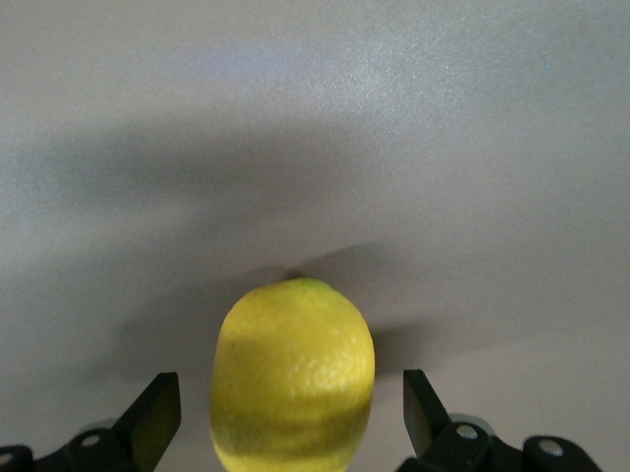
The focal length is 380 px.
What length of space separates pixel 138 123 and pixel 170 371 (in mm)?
114

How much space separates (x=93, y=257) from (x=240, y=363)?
88mm

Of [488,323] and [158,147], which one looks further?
[488,323]

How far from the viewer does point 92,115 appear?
0.149m

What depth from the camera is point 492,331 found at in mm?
181

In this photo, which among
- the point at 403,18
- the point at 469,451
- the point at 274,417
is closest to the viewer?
the point at 469,451

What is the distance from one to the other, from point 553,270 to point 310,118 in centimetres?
12.9

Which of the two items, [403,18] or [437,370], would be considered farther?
[437,370]

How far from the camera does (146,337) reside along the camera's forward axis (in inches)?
6.96

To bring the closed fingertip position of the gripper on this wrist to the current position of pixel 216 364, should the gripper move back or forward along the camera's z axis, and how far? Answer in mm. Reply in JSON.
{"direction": "back", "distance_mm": 27}

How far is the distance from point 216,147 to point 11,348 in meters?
0.137

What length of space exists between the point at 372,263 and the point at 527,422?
123mm

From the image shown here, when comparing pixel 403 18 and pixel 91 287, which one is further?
pixel 91 287

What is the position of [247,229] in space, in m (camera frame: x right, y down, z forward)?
(-0.030, -0.003, 0.164)

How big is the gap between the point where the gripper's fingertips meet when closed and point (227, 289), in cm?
4.7

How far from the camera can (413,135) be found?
155 millimetres

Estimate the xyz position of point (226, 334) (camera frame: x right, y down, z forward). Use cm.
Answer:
(-3.3, 3.5, 13.7)

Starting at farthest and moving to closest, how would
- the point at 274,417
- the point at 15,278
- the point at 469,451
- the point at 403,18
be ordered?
the point at 15,278 > the point at 403,18 > the point at 274,417 > the point at 469,451

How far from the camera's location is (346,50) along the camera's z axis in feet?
0.476

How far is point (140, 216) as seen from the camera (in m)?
0.161

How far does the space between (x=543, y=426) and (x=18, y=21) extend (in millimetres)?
296

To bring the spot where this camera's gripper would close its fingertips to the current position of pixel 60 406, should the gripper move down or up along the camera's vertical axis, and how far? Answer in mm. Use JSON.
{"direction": "down", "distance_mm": 24}

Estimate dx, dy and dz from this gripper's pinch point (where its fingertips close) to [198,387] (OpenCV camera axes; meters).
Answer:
(-0.047, 0.014, 0.021)

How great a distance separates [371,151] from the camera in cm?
15.6

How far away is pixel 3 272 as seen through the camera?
0.166 meters

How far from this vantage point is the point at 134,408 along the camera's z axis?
12.0 centimetres

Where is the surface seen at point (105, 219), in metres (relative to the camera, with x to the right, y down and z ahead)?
(-0.090, -0.008, 0.161)
